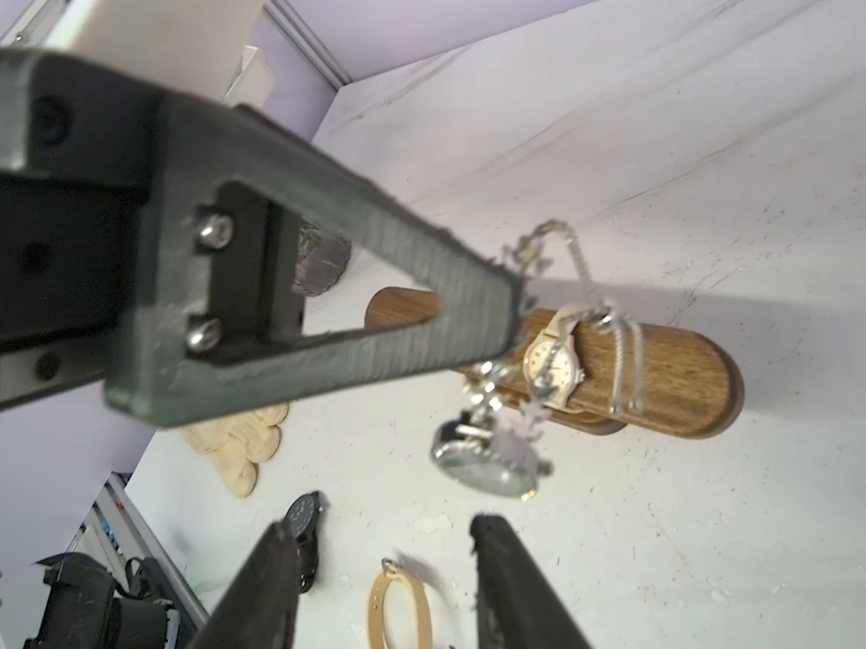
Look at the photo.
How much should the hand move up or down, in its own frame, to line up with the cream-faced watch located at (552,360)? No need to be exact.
0.08 m down
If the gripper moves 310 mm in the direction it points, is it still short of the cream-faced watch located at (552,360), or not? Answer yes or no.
no
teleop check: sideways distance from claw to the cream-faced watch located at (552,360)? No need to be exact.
0.09 m to the right
